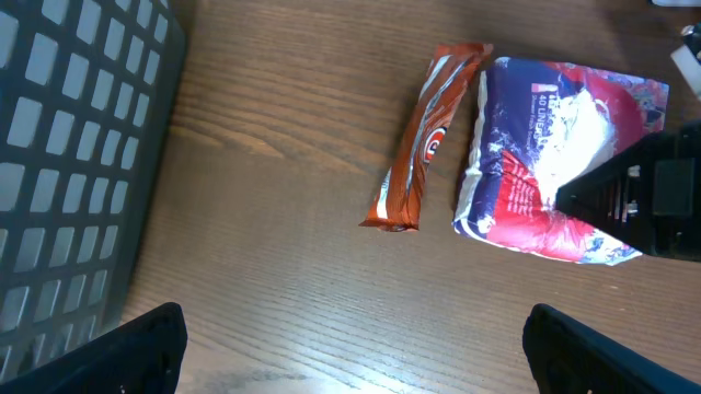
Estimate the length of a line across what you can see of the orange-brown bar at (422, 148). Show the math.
Real size ≈ 17.3 cm
Endpoints: (387, 230), (469, 43)
Size in the image = √((469 - 387)² + (230 - 43)²) = 204 px
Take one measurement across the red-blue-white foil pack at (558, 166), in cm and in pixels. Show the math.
Real size ≈ 13.7 cm
Endpoints: (542, 255), (578, 66)
Size in the image = √((578 - 542)² + (255 - 66)²) = 192 px
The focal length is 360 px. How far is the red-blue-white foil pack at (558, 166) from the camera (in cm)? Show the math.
Depth = focal length × real size / size in the image = 360 × 13.7 / 192 = 25.7 cm
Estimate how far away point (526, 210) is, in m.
0.242
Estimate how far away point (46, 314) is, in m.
0.237
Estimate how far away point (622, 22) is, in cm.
30.3
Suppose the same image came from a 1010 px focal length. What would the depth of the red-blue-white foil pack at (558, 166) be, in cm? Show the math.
Depth = focal length × real size / size in the image = 1010 × 13.7 / 192 = 72.1 cm
